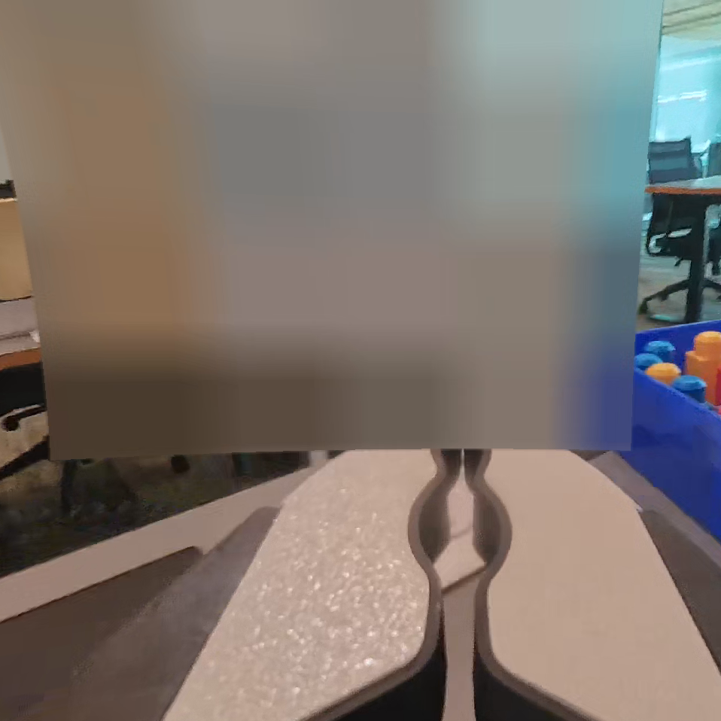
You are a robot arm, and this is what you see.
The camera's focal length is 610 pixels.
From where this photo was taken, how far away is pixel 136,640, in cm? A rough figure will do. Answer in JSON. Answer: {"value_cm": 7}
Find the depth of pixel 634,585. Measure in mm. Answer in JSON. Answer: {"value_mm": 72}
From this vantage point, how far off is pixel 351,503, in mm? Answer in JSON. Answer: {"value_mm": 95}
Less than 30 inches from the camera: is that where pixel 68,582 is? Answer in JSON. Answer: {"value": true}
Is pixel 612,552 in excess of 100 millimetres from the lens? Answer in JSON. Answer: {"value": false}
